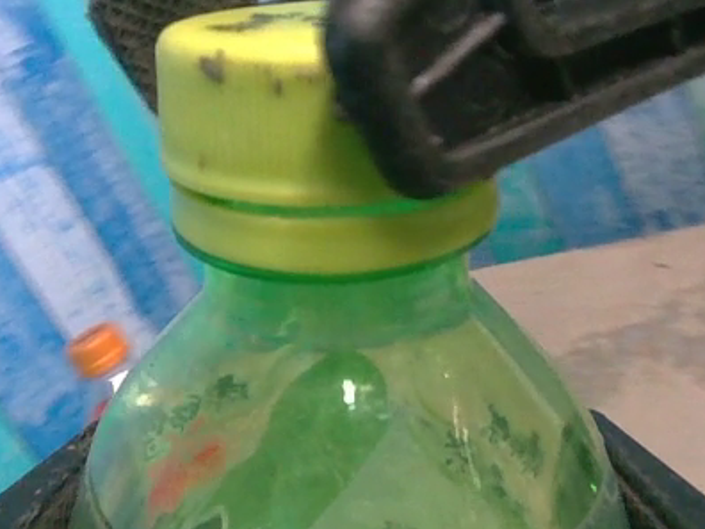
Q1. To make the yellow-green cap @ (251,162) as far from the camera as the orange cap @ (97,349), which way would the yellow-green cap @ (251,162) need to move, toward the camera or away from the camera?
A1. away from the camera

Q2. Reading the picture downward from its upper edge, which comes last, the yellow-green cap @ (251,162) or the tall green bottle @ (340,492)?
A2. the tall green bottle

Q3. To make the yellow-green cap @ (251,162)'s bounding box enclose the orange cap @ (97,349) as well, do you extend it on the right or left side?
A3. left

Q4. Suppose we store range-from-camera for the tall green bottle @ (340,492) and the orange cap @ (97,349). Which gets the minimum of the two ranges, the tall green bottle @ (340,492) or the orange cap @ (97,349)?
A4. the tall green bottle

